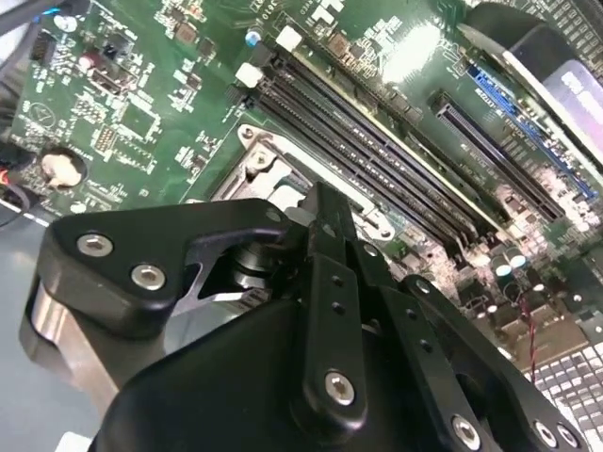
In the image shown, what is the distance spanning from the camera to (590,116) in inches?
3.82

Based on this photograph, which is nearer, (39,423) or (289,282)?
(289,282)

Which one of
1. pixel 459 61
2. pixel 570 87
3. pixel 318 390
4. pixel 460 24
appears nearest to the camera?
pixel 318 390

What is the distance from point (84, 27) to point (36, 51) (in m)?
0.027

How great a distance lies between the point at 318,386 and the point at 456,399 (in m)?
0.029

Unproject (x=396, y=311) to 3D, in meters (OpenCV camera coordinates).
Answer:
(0.023, 0.021, 0.091)

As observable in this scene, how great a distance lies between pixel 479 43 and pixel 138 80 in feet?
0.471

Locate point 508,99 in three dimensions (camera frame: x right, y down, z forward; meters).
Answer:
(0.086, -0.051, 0.152)

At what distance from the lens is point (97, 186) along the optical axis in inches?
8.26

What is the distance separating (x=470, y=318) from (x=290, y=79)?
0.196 m

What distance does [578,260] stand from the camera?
216 mm

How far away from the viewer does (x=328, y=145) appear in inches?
7.14

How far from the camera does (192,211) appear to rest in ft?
0.312

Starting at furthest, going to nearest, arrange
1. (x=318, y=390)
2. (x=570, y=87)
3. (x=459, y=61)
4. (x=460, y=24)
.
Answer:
(x=459, y=61), (x=460, y=24), (x=570, y=87), (x=318, y=390)

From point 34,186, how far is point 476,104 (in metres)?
0.240

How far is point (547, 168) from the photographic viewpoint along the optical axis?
0.601ft

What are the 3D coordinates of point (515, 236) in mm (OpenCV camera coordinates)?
(107, 6, 183)

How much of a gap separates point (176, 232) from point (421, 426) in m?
0.064

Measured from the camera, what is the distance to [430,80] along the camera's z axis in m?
0.162

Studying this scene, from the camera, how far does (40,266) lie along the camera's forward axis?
0.224 feet

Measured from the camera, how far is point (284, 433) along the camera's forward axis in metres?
0.058

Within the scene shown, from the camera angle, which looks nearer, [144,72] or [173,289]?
[173,289]

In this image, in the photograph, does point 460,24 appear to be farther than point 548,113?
Yes
